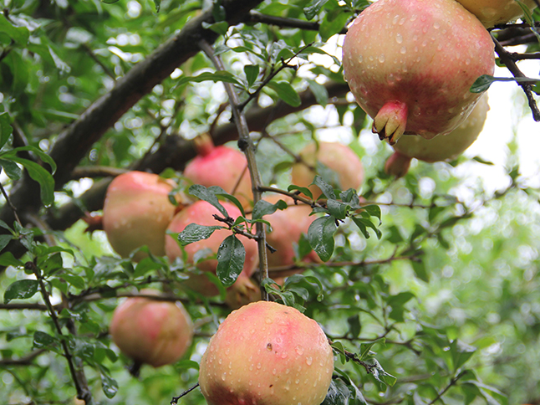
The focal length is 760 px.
**what's the gap in depth from the pomegranate calyx near (391, 121) to the thin twig near (249, 160)
A: 0.076 m B: 0.041 m C: 0.141 m**
A

**Find the distance between the ripe pomegranate near (416, 62) and the camera.
A: 0.656 m B: 0.442 m**
B

**From the camera, how far is pixel (364, 60)?
A: 0.678 m B: 1.491 m C: 1.006 m D: 0.457 m**
D

**How far do you reckon the ripe pomegranate near (416, 62) is from pixel (483, 52)?
A: 0.042 m B: 0.017 m C: 0.027 m D: 0.065 m**
A

**Give me the depth of pixel (457, 57).
A: 0.440 m B: 0.939 m C: 0.206 m**
A

